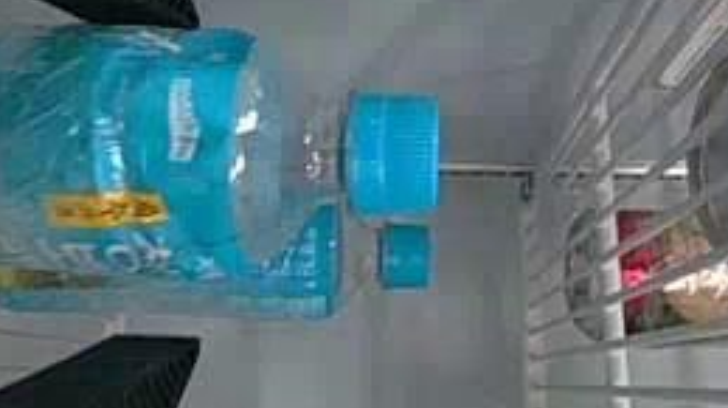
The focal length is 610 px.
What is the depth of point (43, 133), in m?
0.13
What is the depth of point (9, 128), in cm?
12.7
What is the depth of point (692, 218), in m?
0.28
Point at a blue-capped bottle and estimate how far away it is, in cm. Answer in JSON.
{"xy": [349, 260], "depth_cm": 28.4}
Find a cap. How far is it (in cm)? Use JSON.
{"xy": [389, 161], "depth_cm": 14.8}
